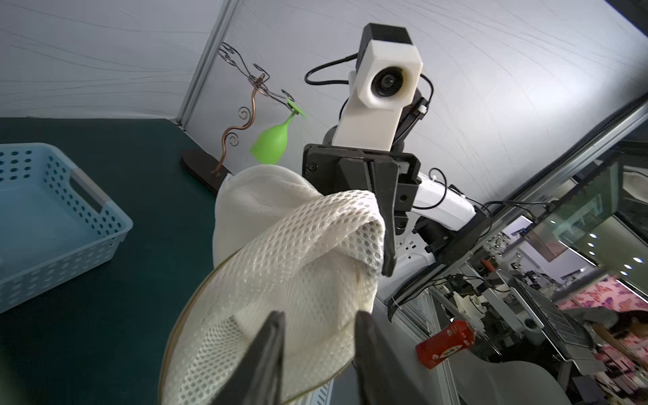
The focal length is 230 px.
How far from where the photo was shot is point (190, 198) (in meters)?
0.608

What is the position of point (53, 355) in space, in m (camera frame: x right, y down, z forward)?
(-0.339, 0.190, 0.289)

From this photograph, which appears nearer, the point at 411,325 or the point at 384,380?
the point at 384,380

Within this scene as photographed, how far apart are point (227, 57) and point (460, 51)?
2.293 ft

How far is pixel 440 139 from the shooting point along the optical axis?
2.150 feet

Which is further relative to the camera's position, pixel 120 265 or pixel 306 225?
pixel 120 265

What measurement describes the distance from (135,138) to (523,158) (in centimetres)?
107.0

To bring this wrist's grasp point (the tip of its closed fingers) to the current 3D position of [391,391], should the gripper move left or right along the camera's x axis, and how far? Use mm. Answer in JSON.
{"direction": "right", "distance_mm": 18}

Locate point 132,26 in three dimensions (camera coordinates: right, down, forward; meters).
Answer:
(-0.455, -0.385, 0.552)

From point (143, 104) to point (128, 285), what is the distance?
564 mm

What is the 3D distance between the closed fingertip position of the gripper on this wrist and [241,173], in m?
0.099

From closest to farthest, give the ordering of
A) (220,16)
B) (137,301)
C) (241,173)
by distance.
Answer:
1. (241,173)
2. (137,301)
3. (220,16)

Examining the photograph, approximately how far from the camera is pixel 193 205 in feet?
1.967

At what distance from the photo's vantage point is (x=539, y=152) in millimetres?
607

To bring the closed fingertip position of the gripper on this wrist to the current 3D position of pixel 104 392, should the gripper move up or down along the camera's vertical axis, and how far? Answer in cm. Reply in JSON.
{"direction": "down", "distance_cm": 18.8}

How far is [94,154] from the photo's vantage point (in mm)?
523

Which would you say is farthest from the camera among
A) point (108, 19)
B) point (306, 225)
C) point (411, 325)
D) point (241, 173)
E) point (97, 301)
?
point (411, 325)

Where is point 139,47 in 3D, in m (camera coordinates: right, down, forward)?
(-0.470, -0.363, 0.594)

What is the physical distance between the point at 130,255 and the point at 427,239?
0.606 m

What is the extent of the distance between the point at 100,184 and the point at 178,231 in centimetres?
17.7

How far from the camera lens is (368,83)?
14.8cm

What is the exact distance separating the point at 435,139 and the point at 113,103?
0.914 m

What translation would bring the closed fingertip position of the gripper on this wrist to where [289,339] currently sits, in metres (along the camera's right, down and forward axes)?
(-0.018, 0.026, 0.033)

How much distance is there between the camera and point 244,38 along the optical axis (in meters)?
0.731

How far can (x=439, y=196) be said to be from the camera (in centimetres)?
43.2

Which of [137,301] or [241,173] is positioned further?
[137,301]

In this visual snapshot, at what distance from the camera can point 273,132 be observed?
612 mm
